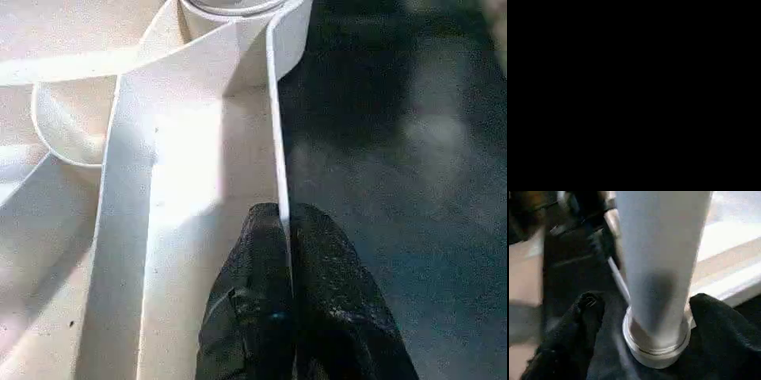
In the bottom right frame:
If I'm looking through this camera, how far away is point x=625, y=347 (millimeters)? 200 millimeters.
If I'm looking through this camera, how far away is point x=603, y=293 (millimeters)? 260 millimeters.
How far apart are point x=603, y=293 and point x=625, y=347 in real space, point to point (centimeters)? 10.0 centimeters.
